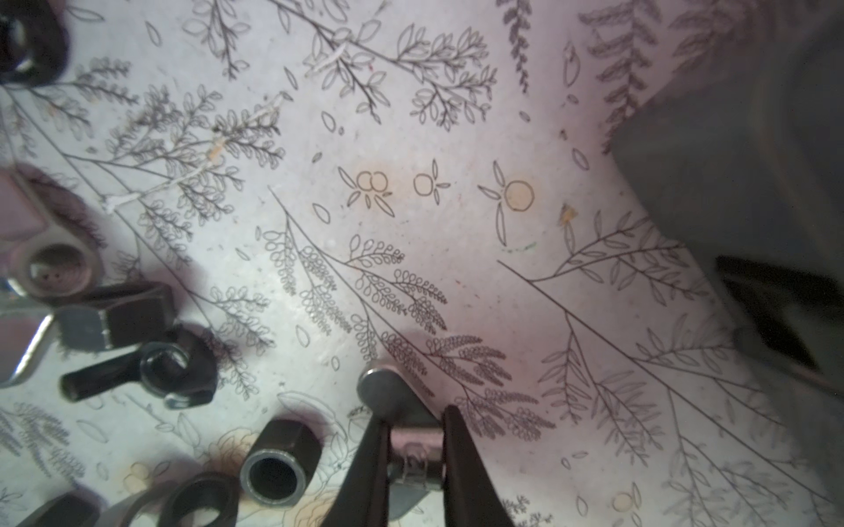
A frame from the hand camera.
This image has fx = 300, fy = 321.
Input: Does the hex nut near (x=282, y=458) stretch wider than 5 centimeters?
(A) No
(B) Yes
Output: A
Input: Depth estimate for the hex nut near (x=282, y=458), please.
(A) 8.8 centimeters
(B) 19.1 centimeters
(C) 1.9 centimeters
(D) 4.1 centimeters
Output: A
